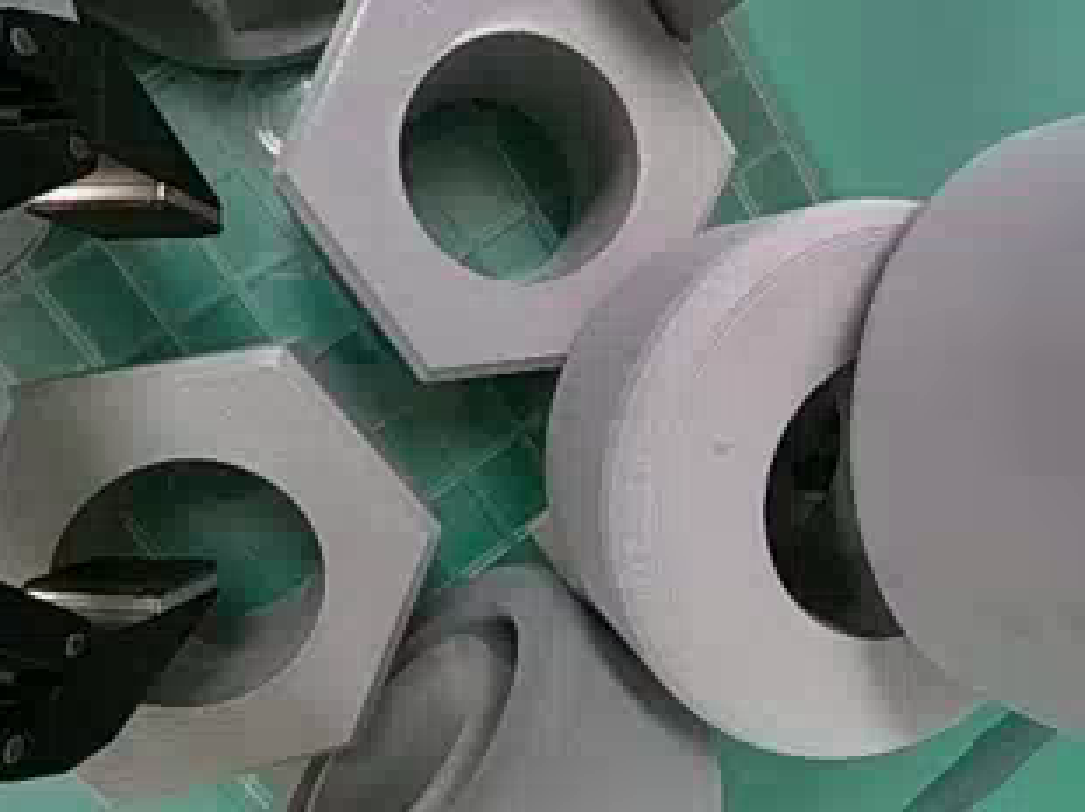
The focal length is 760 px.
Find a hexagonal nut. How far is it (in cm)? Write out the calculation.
Pixel: (547, 43)
Opposite edges: (334, 265), (657, 19)
Apparent size = sqrt((657 - 334)^2 + (265 - 19)^2) = 406 px
True size ≈ 10.8 cm
Distance from the camera = focal length * true size / apparent size = 760 * 10.8 / 406 = 20.2 cm
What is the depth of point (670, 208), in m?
0.210
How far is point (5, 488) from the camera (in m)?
0.177
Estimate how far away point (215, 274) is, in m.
0.233
